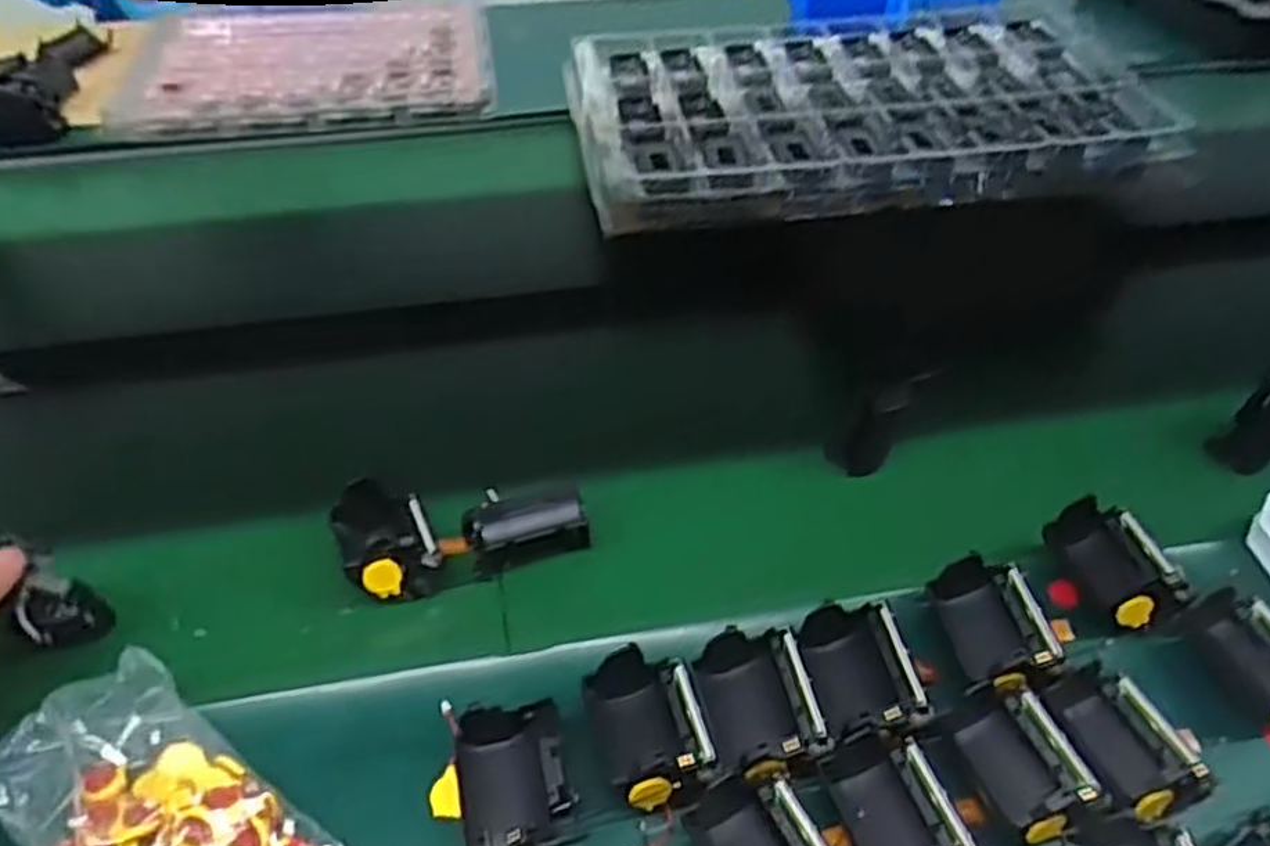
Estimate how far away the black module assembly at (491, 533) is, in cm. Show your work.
Edges: (333, 538), (591, 538)
Real size ≈ 15.3 cm
Apparent size = 591 - 333 = 258 px
Focal length ≈ 890 px
Depth = focal length * real size / apparent size = 890 * 15.3 / 258 = 52.8 cm
